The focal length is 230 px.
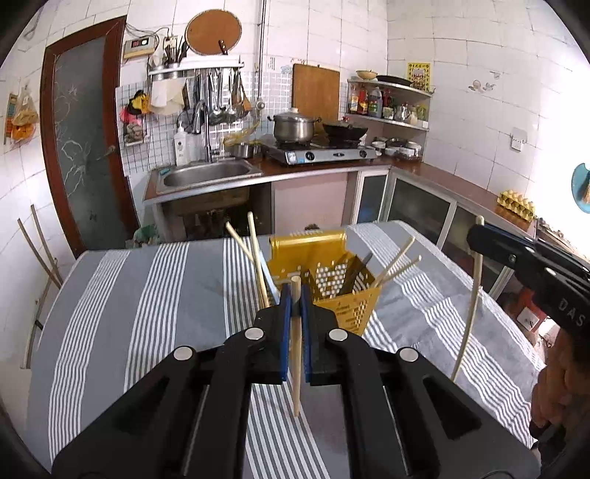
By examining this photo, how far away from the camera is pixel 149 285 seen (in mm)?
402

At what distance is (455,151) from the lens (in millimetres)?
1444

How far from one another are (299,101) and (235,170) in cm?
80.0

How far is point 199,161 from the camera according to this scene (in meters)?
1.315

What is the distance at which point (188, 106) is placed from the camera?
44.04 inches

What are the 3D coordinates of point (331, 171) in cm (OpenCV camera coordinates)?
(20.5, -35.5, 123.1)

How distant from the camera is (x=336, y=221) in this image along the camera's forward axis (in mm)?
1562

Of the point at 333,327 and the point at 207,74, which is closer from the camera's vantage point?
the point at 333,327

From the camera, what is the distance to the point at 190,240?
149.0cm

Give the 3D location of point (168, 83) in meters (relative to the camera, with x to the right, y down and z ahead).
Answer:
(-0.700, -0.841, 0.911)

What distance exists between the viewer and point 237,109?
4.139ft

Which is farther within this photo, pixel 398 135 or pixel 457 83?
pixel 398 135

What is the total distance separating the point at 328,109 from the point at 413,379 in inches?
75.17

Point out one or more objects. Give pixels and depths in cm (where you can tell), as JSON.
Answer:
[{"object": "yellow perforated utensil caddy", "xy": [354, 299], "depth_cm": 26.6}, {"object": "single wooden chopstick", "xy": [296, 361]}]

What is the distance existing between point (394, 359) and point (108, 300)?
518 millimetres

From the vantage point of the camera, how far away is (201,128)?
3.997 ft

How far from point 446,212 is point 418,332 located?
1167 millimetres

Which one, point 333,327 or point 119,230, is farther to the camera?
point 119,230
